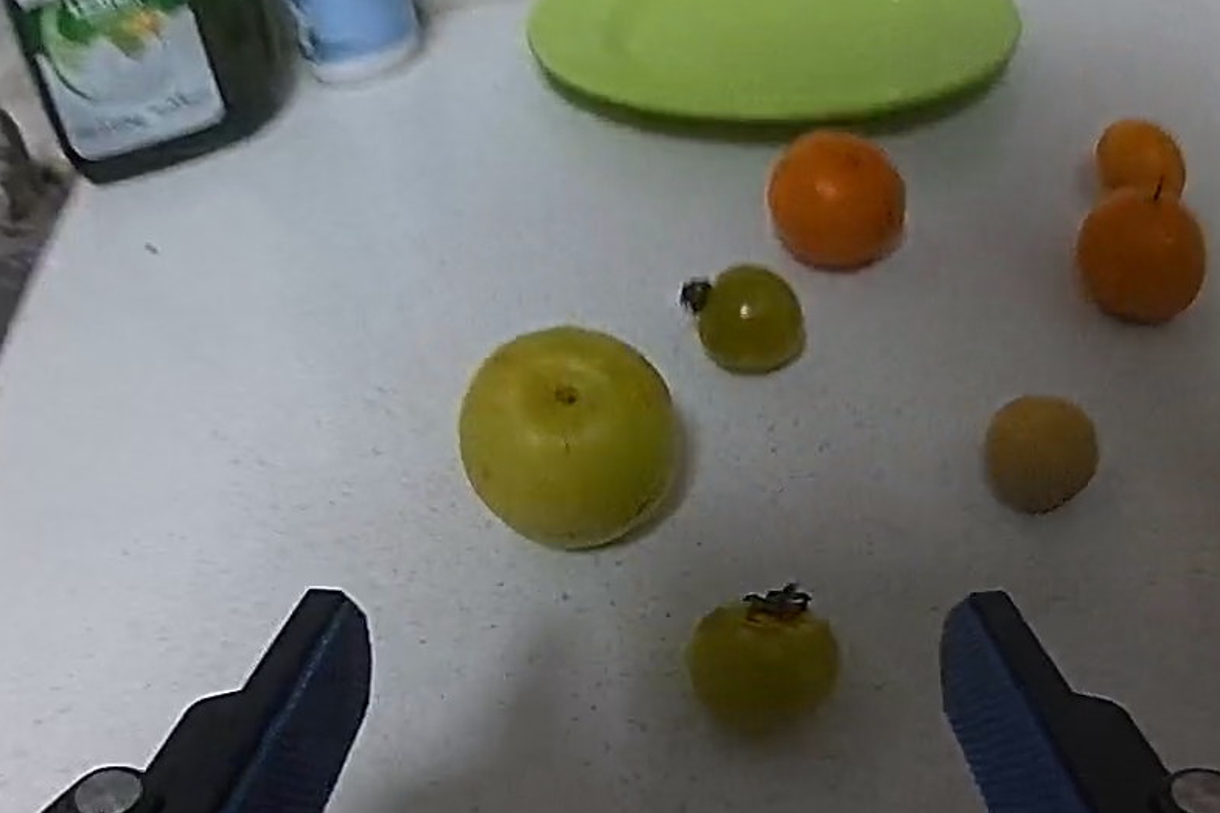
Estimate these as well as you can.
In real life, the one that is shorter in length out of the small green tomato seen at x=763, y=664 and the yellow-green apple is the small green tomato.
the depth move for the empty green plate seen at x=771, y=27 to reach the small green tomato seen at x=763, y=664, relative to the camera, is closer
direction to move the yellow-green apple to reach the empty green plate seen at x=771, y=27, left or right: right
camera-frame move from the small green tomato seen at x=763, y=664 to the yellow-green apple seen at x=569, y=439: 38 millimetres to the left, 40 millimetres up and 24 millimetres forward
the on-screen vertical direction for getting the empty green plate seen at x=771, y=27 to the yellow-green apple is down
